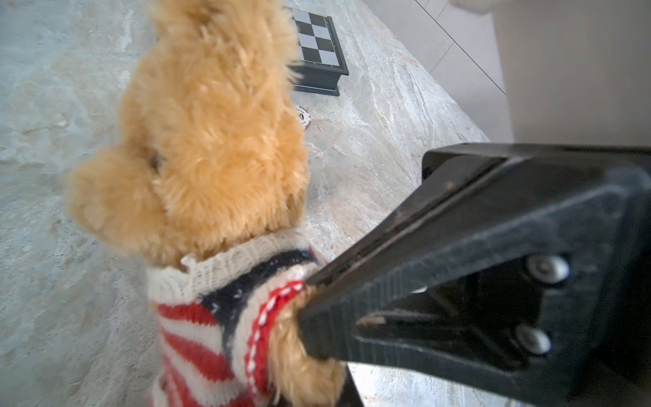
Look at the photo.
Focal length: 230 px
Imagine arms parked at each side of the frame. Which arm, left or right, would need to stretch less to reach the red-and-white striped knit sweater located at x=218, y=304?
Answer: left
Compared with the right side of the image, does the left side show less or more of the fluffy golden-tan plush teddy bear located at x=191, y=197?
Answer: more
